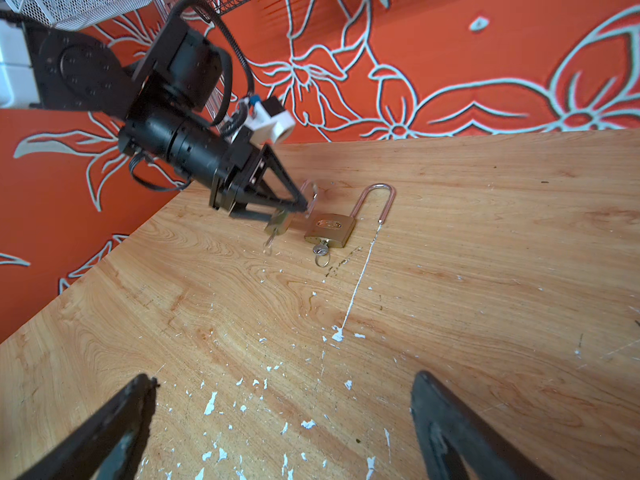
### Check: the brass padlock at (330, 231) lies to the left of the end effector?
no

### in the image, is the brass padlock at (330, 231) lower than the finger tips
no

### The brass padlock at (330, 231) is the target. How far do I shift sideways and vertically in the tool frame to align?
right 0.067 meters and down 0.073 meters

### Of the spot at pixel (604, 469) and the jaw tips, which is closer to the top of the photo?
the jaw tips

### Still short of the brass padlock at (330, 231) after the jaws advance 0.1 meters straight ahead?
yes

